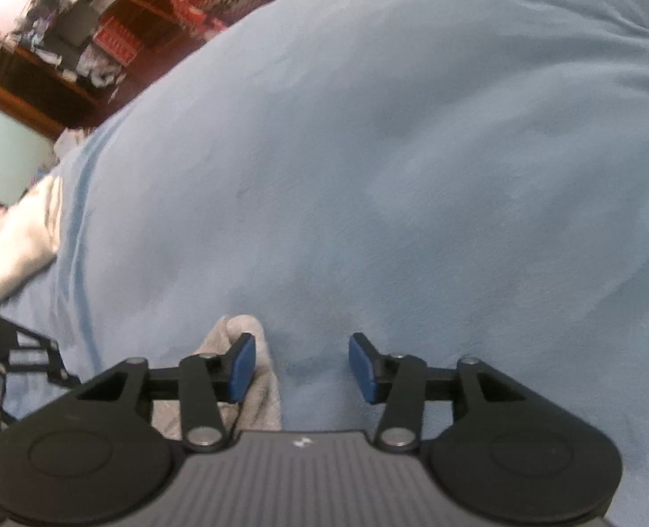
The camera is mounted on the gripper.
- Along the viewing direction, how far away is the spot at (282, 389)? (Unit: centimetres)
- 17.8 cm
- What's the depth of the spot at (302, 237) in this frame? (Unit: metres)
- 0.207 m
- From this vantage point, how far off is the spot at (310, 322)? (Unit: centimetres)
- 18.6 cm
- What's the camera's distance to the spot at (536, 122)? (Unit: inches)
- 6.7 in
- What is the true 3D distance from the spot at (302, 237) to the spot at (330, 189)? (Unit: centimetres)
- 3.6 cm
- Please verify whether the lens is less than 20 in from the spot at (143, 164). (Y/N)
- Y
